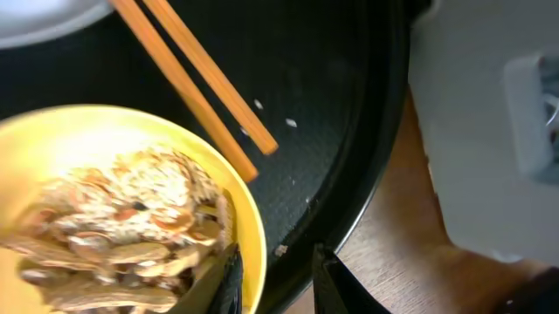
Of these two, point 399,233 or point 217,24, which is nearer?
point 217,24

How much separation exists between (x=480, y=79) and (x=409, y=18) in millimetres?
55

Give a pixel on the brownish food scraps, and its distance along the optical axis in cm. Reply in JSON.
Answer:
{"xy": [123, 209], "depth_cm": 12.8}

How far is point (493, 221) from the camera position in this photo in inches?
6.68

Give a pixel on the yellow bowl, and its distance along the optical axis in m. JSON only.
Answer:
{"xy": [79, 140], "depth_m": 0.116}

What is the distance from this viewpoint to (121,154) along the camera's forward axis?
0.413 feet

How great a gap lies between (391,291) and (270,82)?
0.552 ft

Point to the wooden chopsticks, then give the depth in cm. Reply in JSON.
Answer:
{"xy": [193, 88], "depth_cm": 12.1}

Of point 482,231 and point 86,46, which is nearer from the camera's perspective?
point 86,46

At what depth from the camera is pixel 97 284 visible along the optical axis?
12.2 centimetres

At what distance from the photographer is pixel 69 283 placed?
12.2 cm

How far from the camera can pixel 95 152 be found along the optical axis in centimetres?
12.2

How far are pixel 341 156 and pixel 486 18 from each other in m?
0.100

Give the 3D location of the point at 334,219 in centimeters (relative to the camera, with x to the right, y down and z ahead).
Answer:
(3.3, 3.8, 17.2)

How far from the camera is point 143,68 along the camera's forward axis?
0.145 meters

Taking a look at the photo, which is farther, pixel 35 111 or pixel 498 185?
pixel 498 185

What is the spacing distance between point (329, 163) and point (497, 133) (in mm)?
91

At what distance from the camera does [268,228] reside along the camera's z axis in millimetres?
170

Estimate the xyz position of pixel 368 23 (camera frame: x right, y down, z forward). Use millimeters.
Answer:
(54, -83, 174)

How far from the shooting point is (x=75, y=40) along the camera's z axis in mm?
136
